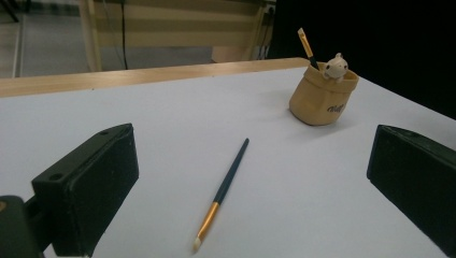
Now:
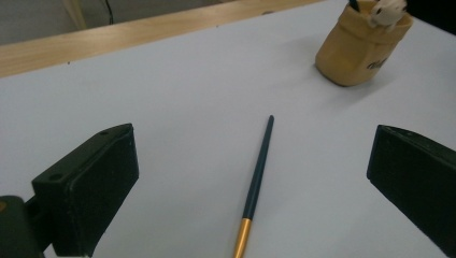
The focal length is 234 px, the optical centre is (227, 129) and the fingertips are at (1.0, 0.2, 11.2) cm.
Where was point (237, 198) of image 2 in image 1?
[211, 190]
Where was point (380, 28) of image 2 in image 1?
[332, 80]
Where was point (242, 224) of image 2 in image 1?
[211, 206]
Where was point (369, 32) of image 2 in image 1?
[324, 83]
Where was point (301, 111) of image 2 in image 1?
[273, 138]
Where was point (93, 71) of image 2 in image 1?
[110, 96]
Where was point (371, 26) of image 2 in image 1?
[325, 78]
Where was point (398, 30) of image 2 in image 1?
[347, 83]
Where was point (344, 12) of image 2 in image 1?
[308, 69]
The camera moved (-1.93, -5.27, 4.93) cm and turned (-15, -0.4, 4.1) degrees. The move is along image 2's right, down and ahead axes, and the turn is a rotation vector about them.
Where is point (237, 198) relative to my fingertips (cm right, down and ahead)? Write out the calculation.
In image 1: (211, 190)
Lens distortion: small
Without the rotation = (211, 190) rotated by (15, 0.4, -4.1) degrees = (215, 128)
Shift in y = 128 - 198 = -70 px
Pixels from centre = 128 - 129 = -1 px
Depth = (focal length · move down - pixels from centre · move ahead) / shift = (234 · (-5.27) - (-1) · 4.93) / (-70) = (-1233.18 - (-4.93)) / (-70) = -1228.25 / (-70) = 17.5 cm
Right of the camera = (x - centre x) · depth / focal length = (237 - 227) · 17.5 / 234 = 0.7 cm
Down from the camera = (y - centre y) · depth / focal length = (198 - 129) · 17.5 / 234 = 5.2 cm
From the fingertips = (right, down, depth) - fingertips = (0.7, 5.2, 17.5) - (1.0, 0.2, 11.2) = (-0.3, 5.0, 6.3) cm
Between the fingers? no
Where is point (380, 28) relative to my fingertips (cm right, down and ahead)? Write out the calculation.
In image 1: (332, 80)
Lens distortion: small
Without the rotation = (332, 80) rotated by (15, 0.4, -4.1) degrees = (338, 2)
Shift in x = 338 - 380 = -42 px
Pixels from centre = 338 - 227 = 111 px
Depth = (focal length · move right - pixels from centre · move ahead) / shift = (234 · (-1.93) - 111 · 4.93) / (-42) = (-451.62 - 547.23) / (-42) = -998.85 / (-42) = 23.8 cm
Right of the camera = (x - centre x) · depth / focal length = (380 - 227) · 23.8 / 234 = 15.6 cm
Down from the camera = (y - centre y) · depth / focal length = (28 - 129) · 23.8 / 234 = -10.3 cm
From the fingertips = (right, down, depth) - fingertips = (15.6, -10.3, 23.8) - (1.0, 0.2, 11.2) = (14.6, -10.5, 12.6) cm
Between the fingers? no
